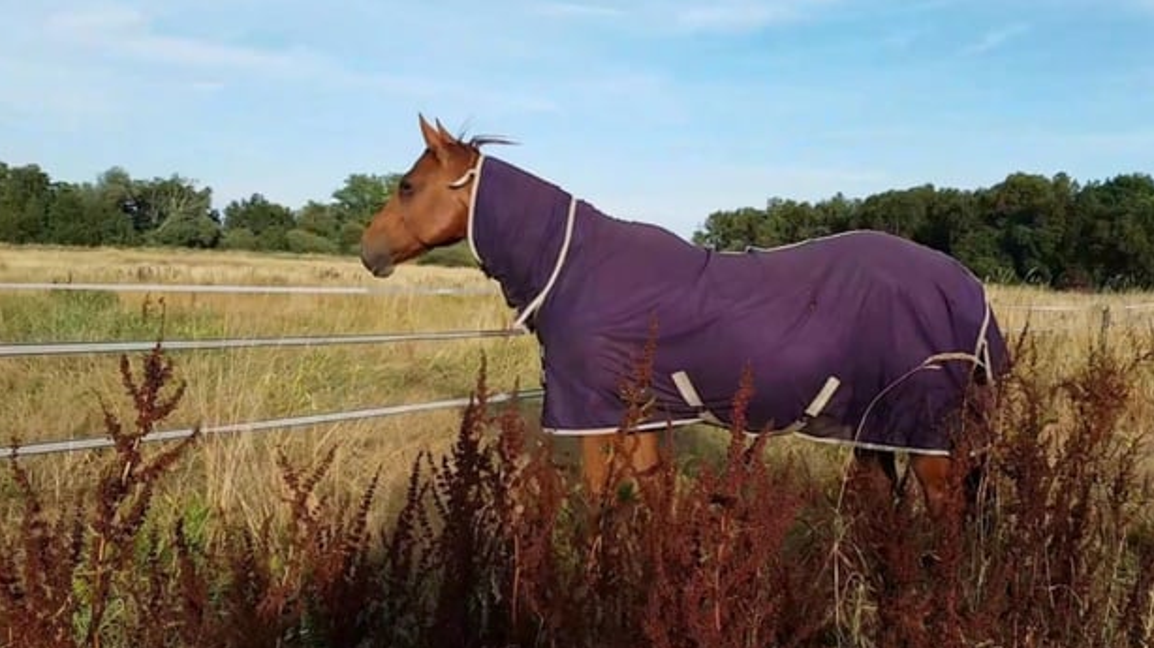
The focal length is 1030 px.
the horse at [709, 318] length estimate ... 7.2 ft
camera-to-horse at [709, 318] distance ... 11.8 ft
